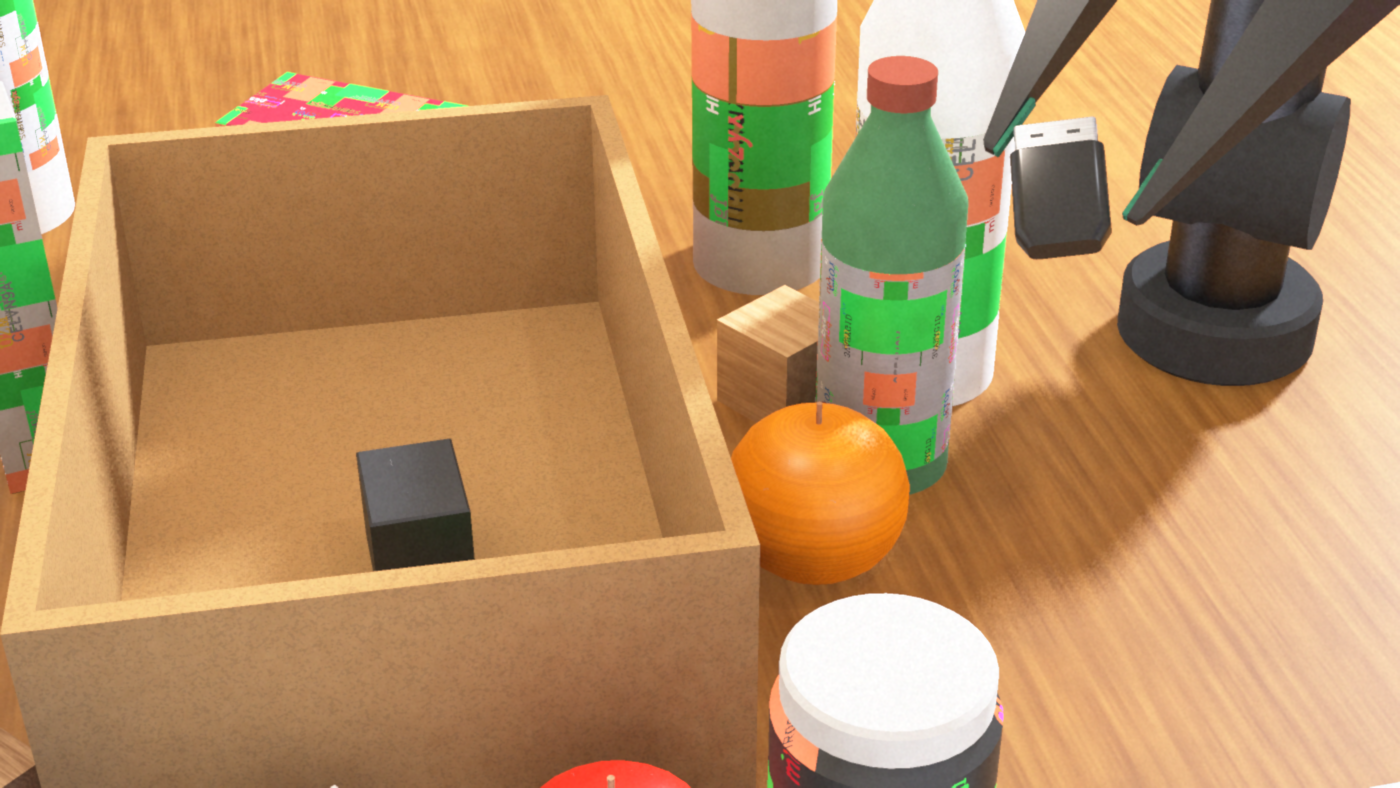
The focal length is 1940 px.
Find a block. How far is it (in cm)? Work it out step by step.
Pixel: (414, 506)
Edges: (363, 511), (466, 498)
Size in the image = √((466 - 363)² + (511 - 498)²) = 104 px
True size ≈ 4.4 cm
Depth = focal length × true size / size in the image = 1940 × 4.4 / 104 = 82.1 cm
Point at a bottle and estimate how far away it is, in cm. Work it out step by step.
Pixel: (894, 271)
Edges: (820, 268), (962, 279)
Size in the image = √((962 - 820)² + (279 - 268)²) = 142 px
True size ≈ 6.3 cm
Depth = focal length × true size / size in the image = 1940 × 6.3 / 142 = 86.1 cm
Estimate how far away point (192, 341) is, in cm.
102.3
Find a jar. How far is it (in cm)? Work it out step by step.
Pixel: (885, 699)
Edges: (772, 690), (996, 690)
Size in the image = 996 - 772 = 224 px
True size ≈ 6.8 cm
Depth = focal length × true size / size in the image = 1940 × 6.8 / 224 = 58.9 cm
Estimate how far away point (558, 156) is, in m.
1.002
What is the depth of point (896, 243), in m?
0.836
